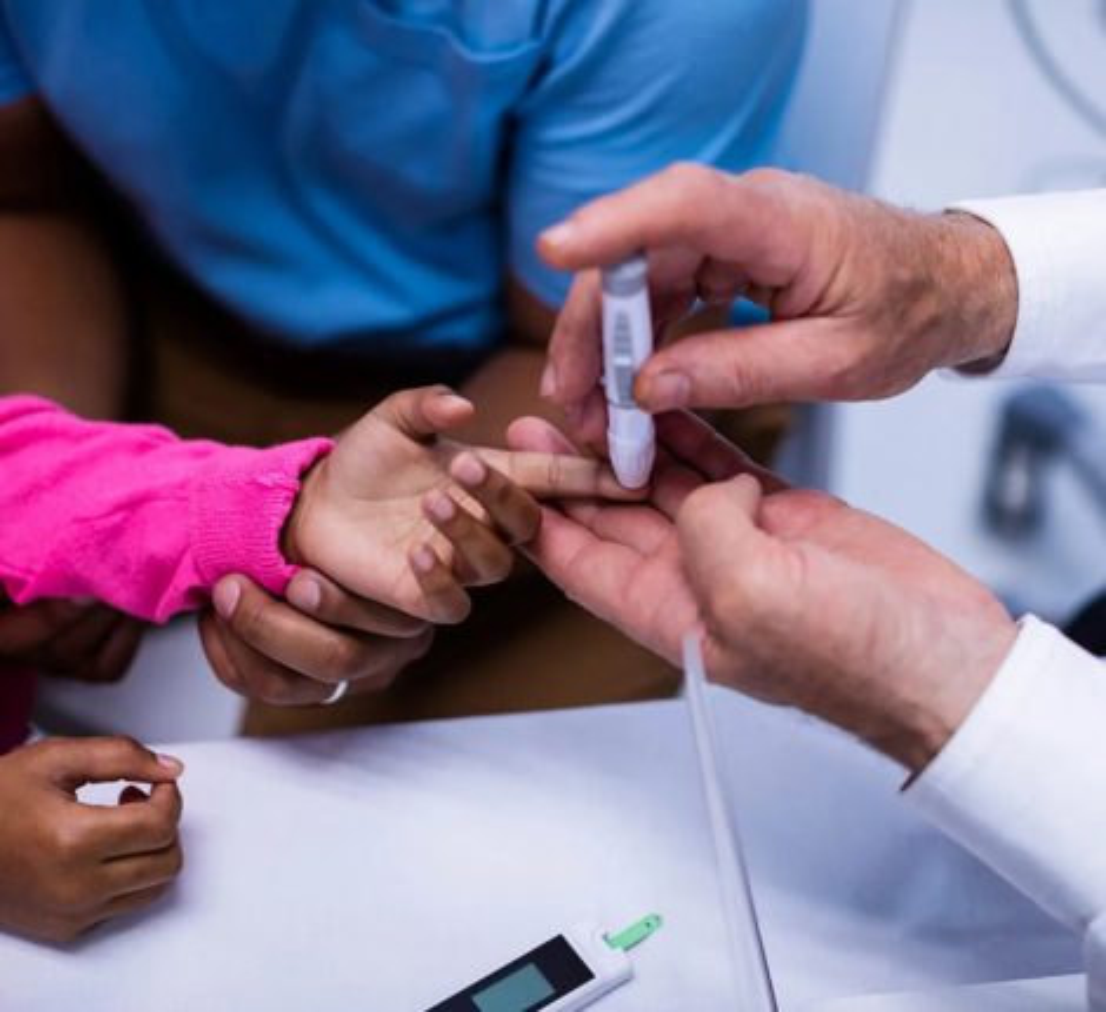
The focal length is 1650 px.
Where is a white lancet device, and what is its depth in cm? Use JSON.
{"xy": [624, 368], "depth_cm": 66.6}
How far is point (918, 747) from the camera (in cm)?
65.4
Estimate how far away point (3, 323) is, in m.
0.943
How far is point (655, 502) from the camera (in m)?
0.759
